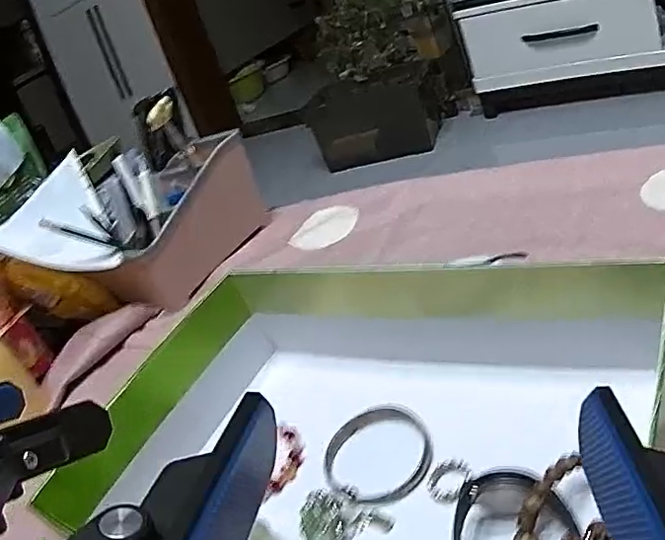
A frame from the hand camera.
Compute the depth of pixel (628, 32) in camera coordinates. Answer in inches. approximately 59 inches
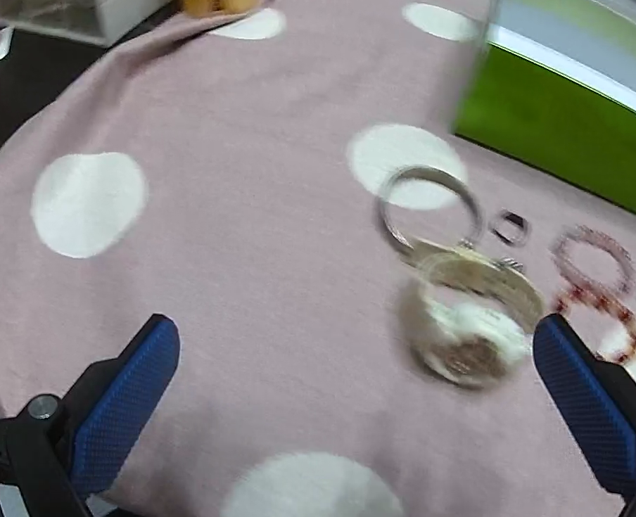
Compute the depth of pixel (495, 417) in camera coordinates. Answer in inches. approximately 7 inches
